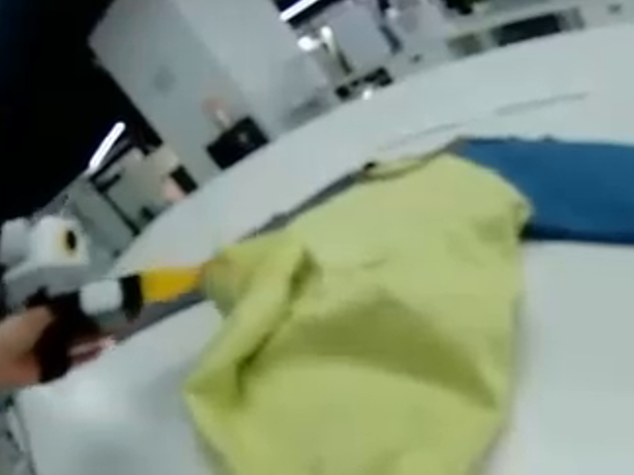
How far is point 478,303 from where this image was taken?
6.51 inches

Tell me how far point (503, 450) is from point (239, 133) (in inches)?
112.50

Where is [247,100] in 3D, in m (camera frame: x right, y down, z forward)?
(-0.500, -0.999, 2.803)

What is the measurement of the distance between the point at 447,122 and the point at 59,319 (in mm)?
495

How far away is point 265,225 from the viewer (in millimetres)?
555

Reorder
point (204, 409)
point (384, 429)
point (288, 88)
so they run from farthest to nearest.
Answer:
point (288, 88), point (204, 409), point (384, 429)

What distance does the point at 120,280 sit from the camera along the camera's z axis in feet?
1.008

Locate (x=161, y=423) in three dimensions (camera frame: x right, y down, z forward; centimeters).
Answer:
(-13.3, 14.3, 29.6)

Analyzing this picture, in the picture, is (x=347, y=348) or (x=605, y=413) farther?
(x=347, y=348)

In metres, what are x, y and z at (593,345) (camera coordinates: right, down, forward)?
(0.116, 0.038, 0.140)

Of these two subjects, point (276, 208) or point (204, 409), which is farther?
point (276, 208)

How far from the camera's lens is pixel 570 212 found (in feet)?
0.728

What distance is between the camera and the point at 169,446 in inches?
10.27

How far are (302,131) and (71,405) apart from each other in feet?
3.177

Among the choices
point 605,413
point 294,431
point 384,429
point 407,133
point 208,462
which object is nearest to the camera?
point 605,413

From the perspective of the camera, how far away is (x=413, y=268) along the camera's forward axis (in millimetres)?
201

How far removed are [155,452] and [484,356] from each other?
0.254 metres

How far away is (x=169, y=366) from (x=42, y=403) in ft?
1.992

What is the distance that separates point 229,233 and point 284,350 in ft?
1.530

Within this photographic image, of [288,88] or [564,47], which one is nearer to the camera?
[564,47]

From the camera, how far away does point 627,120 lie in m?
0.288

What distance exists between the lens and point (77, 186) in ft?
16.449

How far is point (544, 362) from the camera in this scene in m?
0.147
